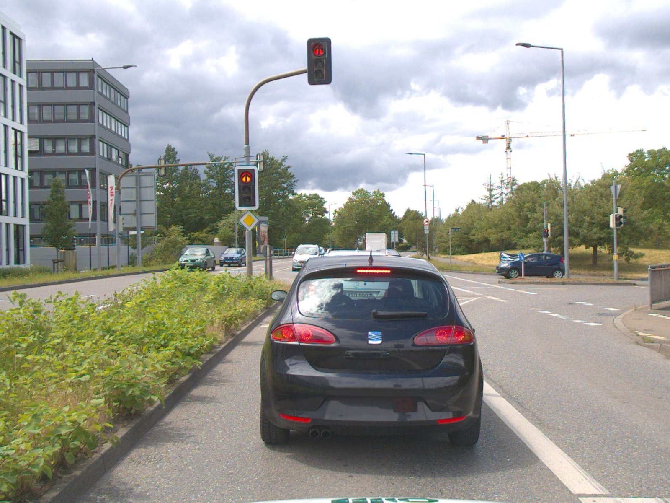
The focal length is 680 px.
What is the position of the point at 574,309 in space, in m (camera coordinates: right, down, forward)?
(6.24, 1.44, 17.50)

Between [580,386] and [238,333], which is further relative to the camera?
[238,333]

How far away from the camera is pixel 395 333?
15.6 ft

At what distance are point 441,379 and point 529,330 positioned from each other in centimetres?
897

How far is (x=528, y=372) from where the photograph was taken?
8547 millimetres

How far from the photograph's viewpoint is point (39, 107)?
239 ft

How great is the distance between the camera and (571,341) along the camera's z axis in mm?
11399

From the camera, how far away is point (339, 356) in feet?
15.7

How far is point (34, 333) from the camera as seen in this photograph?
7052 mm

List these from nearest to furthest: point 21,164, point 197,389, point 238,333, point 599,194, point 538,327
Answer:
1. point 197,389
2. point 238,333
3. point 538,327
4. point 599,194
5. point 21,164

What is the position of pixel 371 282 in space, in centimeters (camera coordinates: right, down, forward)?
(27, 22, 496)

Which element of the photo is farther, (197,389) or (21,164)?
(21,164)

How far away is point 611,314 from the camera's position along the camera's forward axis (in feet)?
53.2

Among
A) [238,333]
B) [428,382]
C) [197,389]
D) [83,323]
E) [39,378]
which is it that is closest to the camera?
[428,382]

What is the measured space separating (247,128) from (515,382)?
40.9 feet

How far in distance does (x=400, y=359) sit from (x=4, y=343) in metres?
4.81

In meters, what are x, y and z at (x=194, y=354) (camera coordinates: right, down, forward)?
(-1.60, 1.12, 7.77)

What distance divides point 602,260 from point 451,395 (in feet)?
168

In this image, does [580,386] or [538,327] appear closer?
[580,386]

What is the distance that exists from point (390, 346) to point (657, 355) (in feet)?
22.4

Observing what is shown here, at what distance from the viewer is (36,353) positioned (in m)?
7.20

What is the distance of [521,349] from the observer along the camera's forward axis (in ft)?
34.6

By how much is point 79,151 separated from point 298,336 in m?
73.9
